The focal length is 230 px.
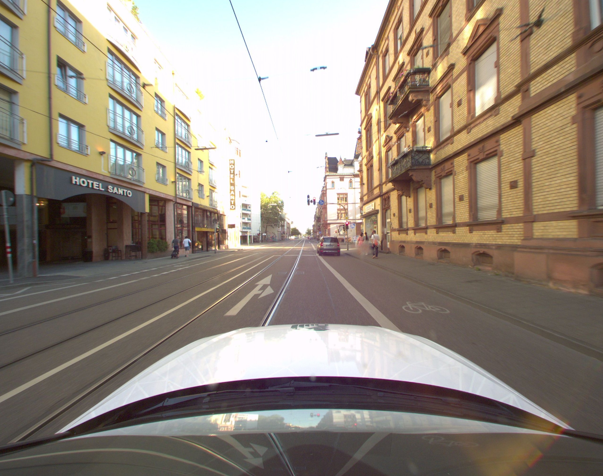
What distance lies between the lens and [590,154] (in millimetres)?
4820

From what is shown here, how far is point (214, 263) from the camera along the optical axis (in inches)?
543

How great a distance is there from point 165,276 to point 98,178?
361 inches

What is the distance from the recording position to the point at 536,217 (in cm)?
585

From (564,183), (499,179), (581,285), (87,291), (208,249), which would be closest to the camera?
(581,285)

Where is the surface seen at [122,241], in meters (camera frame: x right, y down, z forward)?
(-13.77, 0.25, 18.07)

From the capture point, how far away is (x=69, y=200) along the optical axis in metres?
17.6

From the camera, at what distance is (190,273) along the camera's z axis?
952cm

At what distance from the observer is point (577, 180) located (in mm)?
4919

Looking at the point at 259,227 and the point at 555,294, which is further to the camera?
the point at 259,227

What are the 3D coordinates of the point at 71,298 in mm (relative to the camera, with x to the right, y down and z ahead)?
(-5440, 1416, 5595)

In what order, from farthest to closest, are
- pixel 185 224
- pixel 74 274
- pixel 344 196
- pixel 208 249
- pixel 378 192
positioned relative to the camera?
pixel 344 196
pixel 208 249
pixel 185 224
pixel 378 192
pixel 74 274

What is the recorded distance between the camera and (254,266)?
1198 centimetres

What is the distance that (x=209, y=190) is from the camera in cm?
2876

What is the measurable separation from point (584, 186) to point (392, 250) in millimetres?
11361

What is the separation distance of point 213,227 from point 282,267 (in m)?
19.9

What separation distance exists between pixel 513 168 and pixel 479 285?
146 inches

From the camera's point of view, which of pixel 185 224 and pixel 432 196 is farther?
pixel 185 224

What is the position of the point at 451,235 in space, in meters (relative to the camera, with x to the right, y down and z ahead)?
(6.39, -0.08, 9.59)

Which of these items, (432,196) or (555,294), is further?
(432,196)

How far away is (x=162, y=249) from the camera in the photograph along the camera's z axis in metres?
19.2

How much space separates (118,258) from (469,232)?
2076 centimetres

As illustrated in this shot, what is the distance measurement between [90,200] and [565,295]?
2455cm
